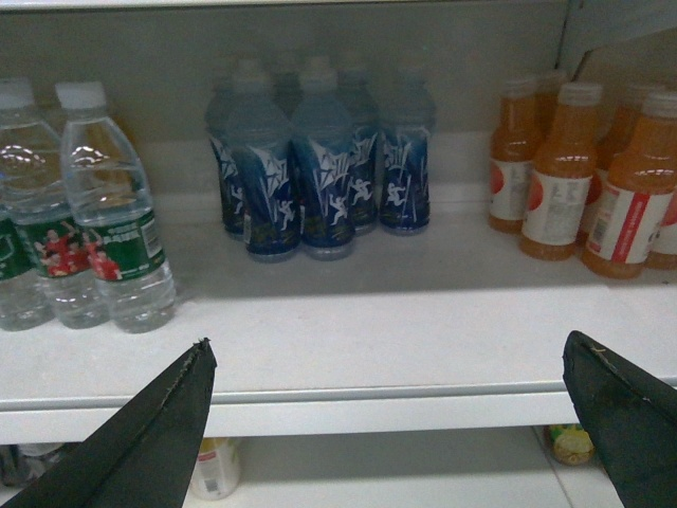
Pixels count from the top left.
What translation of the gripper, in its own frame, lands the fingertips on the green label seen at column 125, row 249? Move 19.8 centimeters to the left, 10.3 centimeters down and 24.3 centimeters forward.
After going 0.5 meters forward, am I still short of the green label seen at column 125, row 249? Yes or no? no
